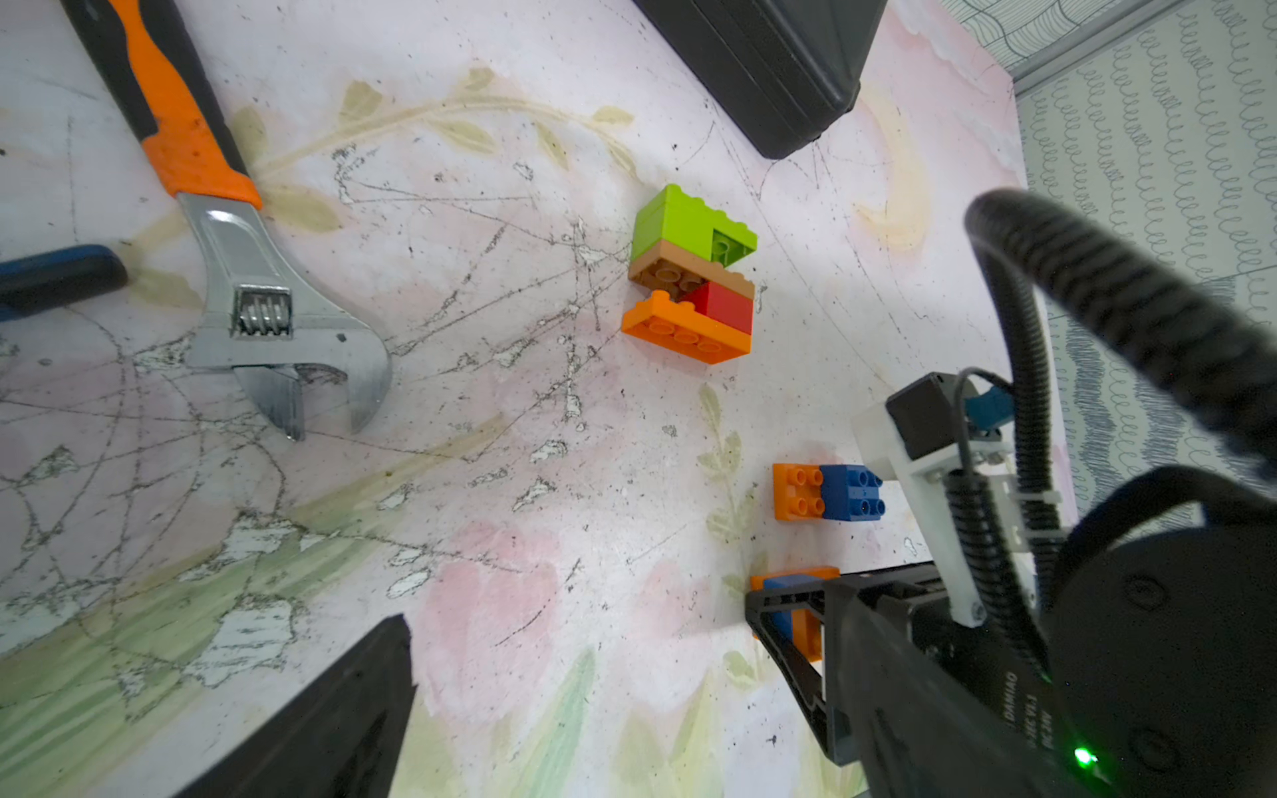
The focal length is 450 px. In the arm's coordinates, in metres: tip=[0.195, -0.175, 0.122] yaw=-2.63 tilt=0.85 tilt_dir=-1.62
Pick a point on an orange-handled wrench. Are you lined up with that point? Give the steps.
Orange-handled wrench: at (275, 324)
Going straight down, the gripper lands at: (493, 570)
Gap right in the image ≈ -0.082 m
Gap up in the image ≈ 0.082 m
Image right, in the arm's axes = (cos(yaw), sin(yaw)) = (cos(-2.63), sin(-2.63)) = (-0.872, -0.490)
Image up, in the arm's axes = (-sin(yaw), cos(yaw)) = (0.490, -0.872)
Move = gap right * image right + gap up * image up = -0.082 * (-0.872, -0.490) + 0.082 * (0.490, -0.872) = (0.112, -0.031) m
New position = tip + move = (0.195, -0.175) + (0.112, -0.031) = (0.307, -0.206) m
Distance to move = sqrt(0.112^2 + (-0.031)^2) = 0.116 m
Lined up (within 0.02 m)? 0.116 >= 0.02, so no
